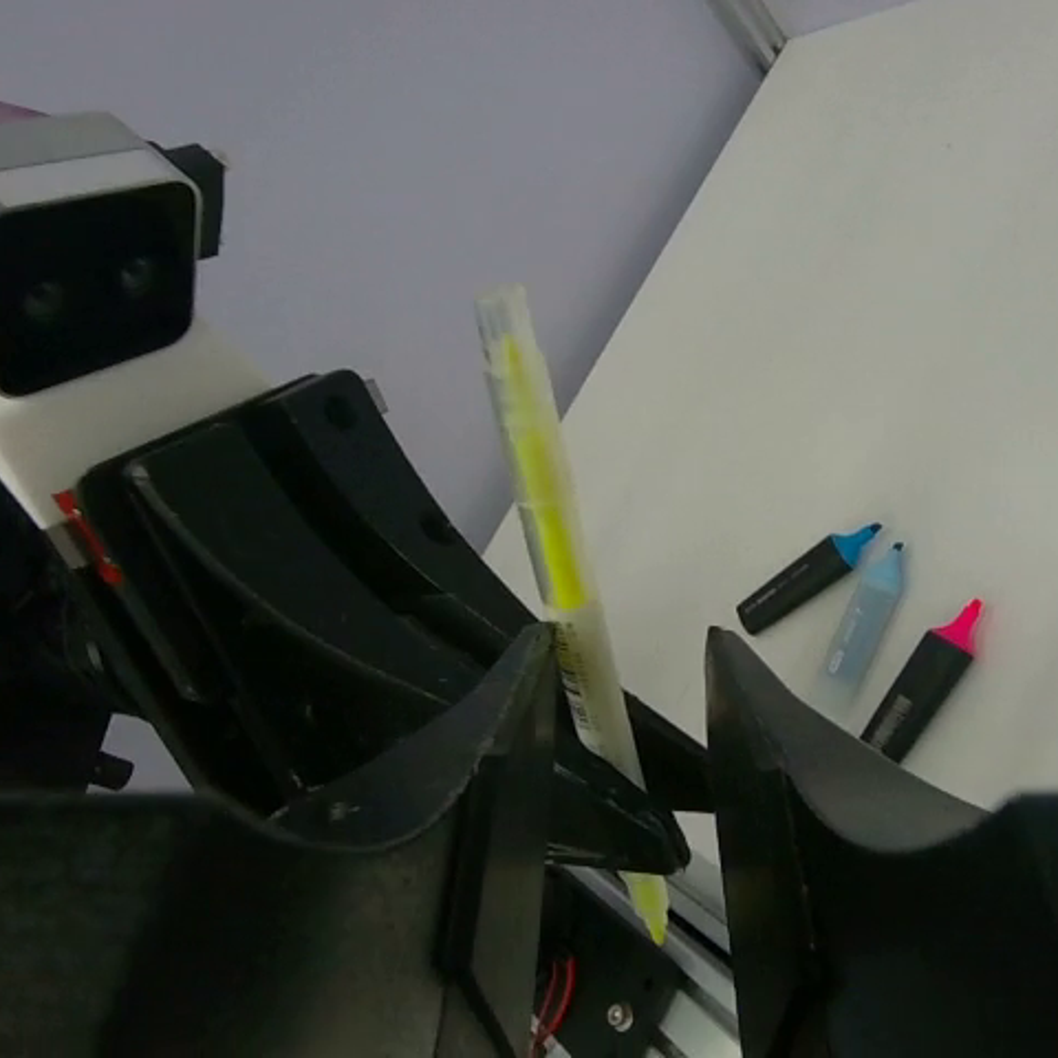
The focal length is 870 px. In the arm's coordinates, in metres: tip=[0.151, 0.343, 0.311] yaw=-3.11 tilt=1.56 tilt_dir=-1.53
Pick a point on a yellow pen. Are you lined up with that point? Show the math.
Yellow pen: at (516, 373)
Going straight down, the gripper lands at: (631, 651)
Gap right in the picture ≈ 0.017 m (measured parallel to the ground, though from here the point appears left of the landing spot)
Gap up in the picture ≈ 0.019 m
Picture right, in the arm's axes = (cos(yaw), sin(yaw)) = (cos(-3.11), sin(-3.11)) = (-1.000, -0.032)
Picture up, in the arm's axes = (-sin(yaw), cos(yaw)) = (0.032, -1.000)
Move = gap right × picture right + gap up × picture up = 0.017 × (-1.000, -0.032) + 0.019 × (0.032, -1.000) = (-0.016, -0.020) m
Target = tip + move = (0.151, 0.343) + (-0.016, -0.020) = (0.135, 0.323) m
Distance to move = √((-0.016)² + (-0.020)²) = 0.026 m
Lined up (within 0.02 m)? 0.026 ≥ 0.02, so no
